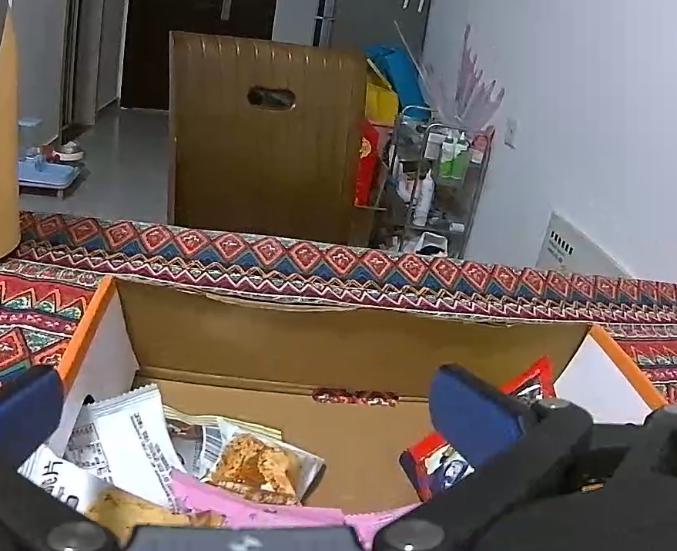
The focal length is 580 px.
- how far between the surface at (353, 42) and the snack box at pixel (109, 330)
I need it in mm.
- roughly 2745 mm
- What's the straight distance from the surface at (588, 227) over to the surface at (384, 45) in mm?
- roughly 1719 mm
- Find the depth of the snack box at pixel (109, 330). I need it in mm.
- roughly 296 mm
